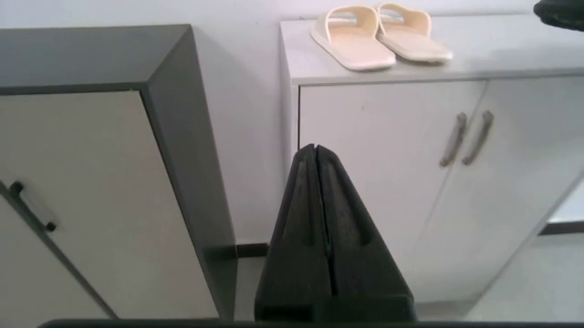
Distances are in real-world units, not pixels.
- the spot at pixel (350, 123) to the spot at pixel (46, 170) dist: 44.5 centimetres
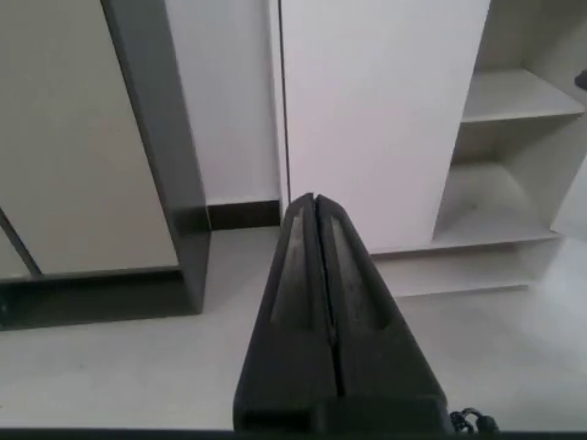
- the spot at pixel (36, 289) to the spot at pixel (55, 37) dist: 55.0 centimetres
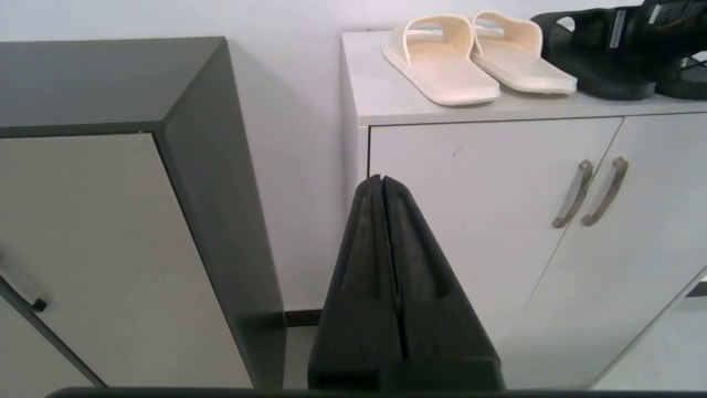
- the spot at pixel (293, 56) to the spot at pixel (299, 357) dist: 73.1 centimetres
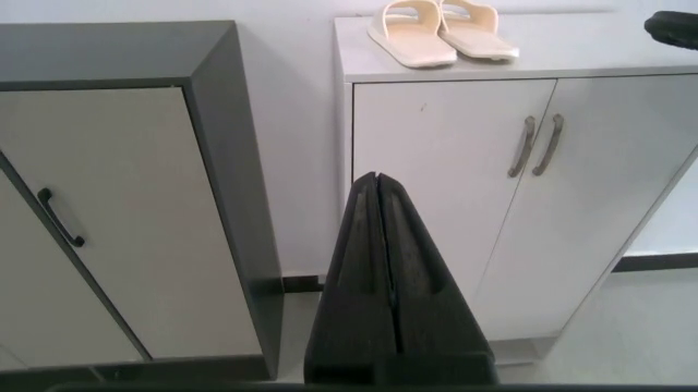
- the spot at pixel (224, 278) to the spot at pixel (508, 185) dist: 50.6 centimetres
